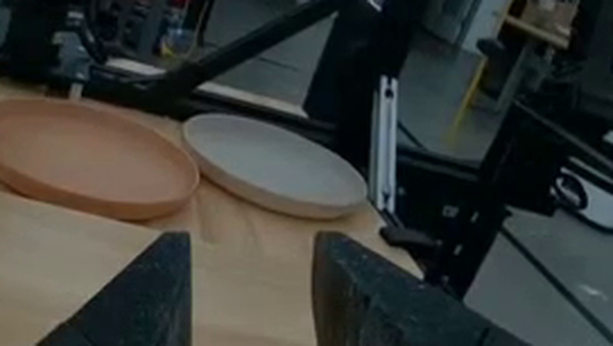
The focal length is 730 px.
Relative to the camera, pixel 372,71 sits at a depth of 84.5 centimetres.
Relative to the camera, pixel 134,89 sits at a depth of 77.0 centimetres.
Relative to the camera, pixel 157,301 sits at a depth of 8.0 centimetres.
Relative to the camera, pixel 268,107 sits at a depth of 88.2 centimetres.
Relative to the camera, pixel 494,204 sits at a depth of 73.0 centimetres.
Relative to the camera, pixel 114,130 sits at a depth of 67.3 centimetres.
